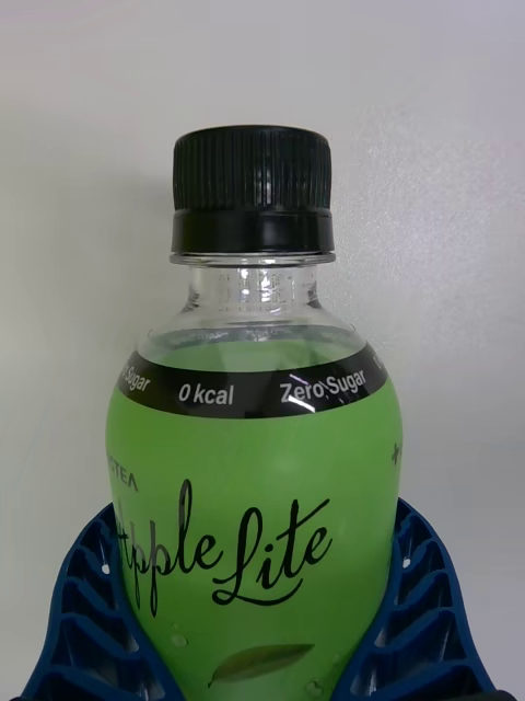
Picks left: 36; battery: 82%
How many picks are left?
36 picks
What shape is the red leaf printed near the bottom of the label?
The leaf is not red; it is a dark green, long and pointed leaf.
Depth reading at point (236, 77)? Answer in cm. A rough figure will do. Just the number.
14
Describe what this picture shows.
A green Apple Lite drink bottle with a black cap sits between two dark blue ribbed gripper fingers against a pale, plain background.
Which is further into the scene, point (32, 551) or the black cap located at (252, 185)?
point (32, 551)
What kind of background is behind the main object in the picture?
The background is a plain, pale grey-white surface.
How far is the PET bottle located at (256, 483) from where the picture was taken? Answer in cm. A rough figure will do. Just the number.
8
